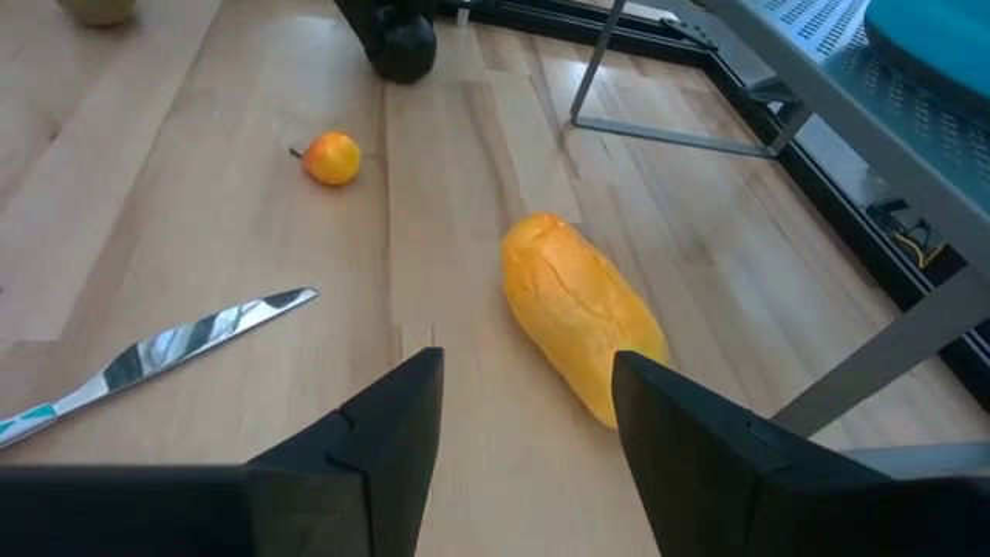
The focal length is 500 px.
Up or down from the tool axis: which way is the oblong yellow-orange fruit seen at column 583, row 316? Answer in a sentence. To aim directly at the oblong yellow-orange fruit seen at column 583, row 316, the end effector must shift, in its own frame, down.
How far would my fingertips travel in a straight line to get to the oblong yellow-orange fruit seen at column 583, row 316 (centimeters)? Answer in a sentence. The gap between the jaw tips and the oblong yellow-orange fruit seen at column 583, row 316 is about 12.8 cm.
